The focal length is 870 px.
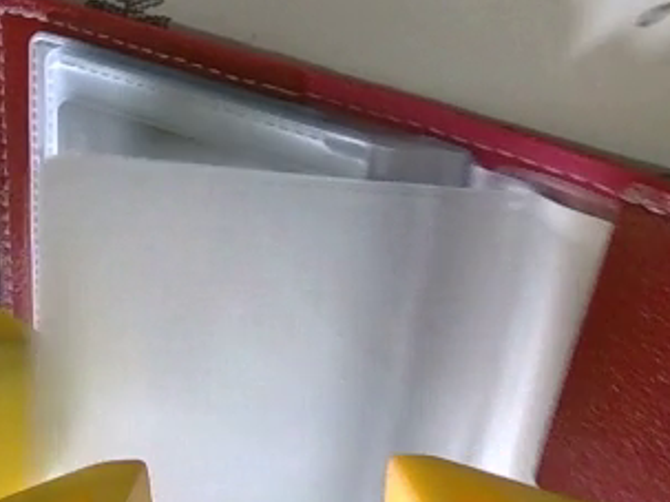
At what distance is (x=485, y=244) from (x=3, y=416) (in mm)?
62

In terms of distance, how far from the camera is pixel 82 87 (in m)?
0.134

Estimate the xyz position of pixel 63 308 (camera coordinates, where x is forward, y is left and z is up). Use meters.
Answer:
(0.116, 0.037, -0.008)

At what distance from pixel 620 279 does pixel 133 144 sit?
0.240 ft

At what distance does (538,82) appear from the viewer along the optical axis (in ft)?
0.330

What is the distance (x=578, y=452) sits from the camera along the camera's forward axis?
113 mm

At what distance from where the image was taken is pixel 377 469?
12.2 centimetres

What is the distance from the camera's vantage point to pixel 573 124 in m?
0.100

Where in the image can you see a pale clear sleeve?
[295,304]

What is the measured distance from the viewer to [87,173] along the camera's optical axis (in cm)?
10.7

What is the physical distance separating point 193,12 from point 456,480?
74mm

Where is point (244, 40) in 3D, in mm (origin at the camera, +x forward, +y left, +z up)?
(119, 13, 30)

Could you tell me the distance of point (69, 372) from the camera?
0.384ft

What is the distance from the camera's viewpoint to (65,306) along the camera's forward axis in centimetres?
11.6

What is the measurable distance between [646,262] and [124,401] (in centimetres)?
6.8
